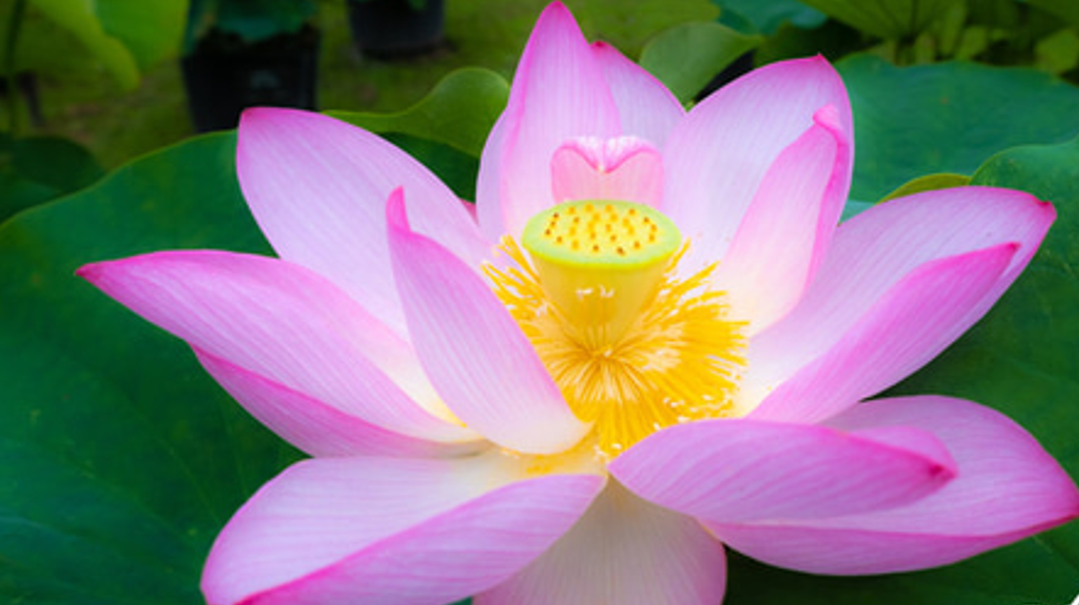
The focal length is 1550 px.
### how far away is the pink lotus petal seen at <386, 537> from the camera in this shot
(Unit: m) Number only.
0.315

